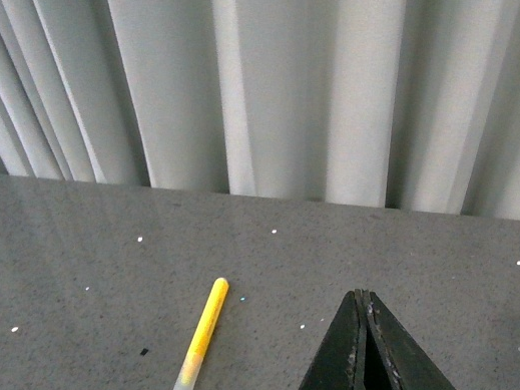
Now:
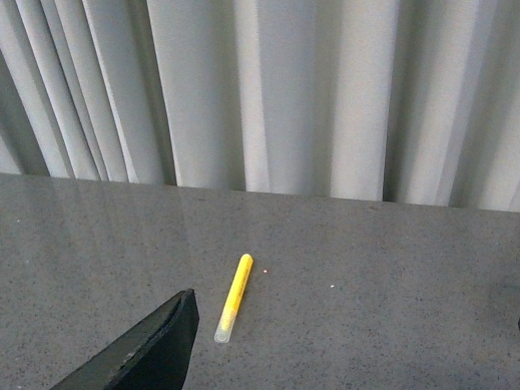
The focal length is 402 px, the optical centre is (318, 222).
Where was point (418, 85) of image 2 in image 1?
[429, 74]
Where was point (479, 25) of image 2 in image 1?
[507, 0]
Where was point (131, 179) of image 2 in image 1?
[99, 179]
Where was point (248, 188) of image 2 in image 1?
[232, 191]
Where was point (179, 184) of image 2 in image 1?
[153, 185]
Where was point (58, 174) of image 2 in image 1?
[16, 173]
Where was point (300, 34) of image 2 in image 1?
[288, 11]
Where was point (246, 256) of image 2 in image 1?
[221, 280]
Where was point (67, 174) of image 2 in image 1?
[26, 173]
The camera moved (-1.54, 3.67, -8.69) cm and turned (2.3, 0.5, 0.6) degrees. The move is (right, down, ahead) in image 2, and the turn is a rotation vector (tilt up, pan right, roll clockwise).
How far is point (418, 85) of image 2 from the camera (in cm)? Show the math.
Match in image 1: (429, 74)
Lens distortion: small
With the camera's turn undone = (429, 74) rotated by (-2.3, -0.5, -0.6) degrees = (422, 91)
Shift in y = 91 - 85 = 6 px, too small to triangulate
Estimated depth ~ 59.5 cm
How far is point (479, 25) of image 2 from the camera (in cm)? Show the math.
Match in image 1: (507, 0)
Lens distortion: small
With the camera's turn undone = (507, 0) rotated by (-2.3, -0.5, -0.6) degrees = (497, 20)
Shift in x = 497 - 479 = 18 px
Pixels from centre = 497 - 318 = 179 px
Depth = (focal length * move right - pixels from centre * move ahead) / shift = (402 * (-1.54) - 179 * (-8.69)) / 18 = (-619.08 - (-1555.51)) / 18 = 936.43 / 18 = 52.0 cm
